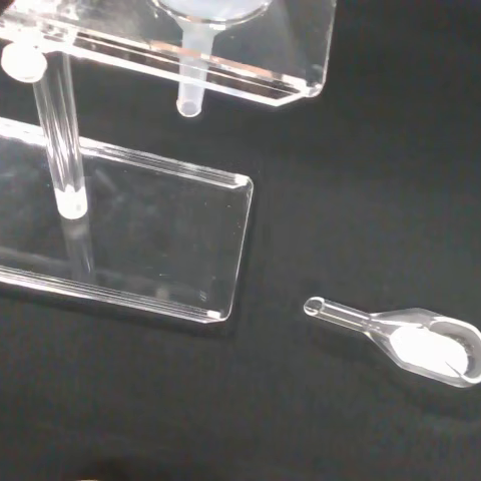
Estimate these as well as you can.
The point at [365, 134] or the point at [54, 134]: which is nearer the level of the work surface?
The point at [365, 134]

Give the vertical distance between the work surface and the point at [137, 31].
183 mm

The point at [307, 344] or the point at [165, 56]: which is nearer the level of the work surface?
The point at [307, 344]

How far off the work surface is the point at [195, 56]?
182 mm

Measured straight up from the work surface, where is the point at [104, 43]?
180 mm

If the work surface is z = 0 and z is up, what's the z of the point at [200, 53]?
182 mm

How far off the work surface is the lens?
325 mm

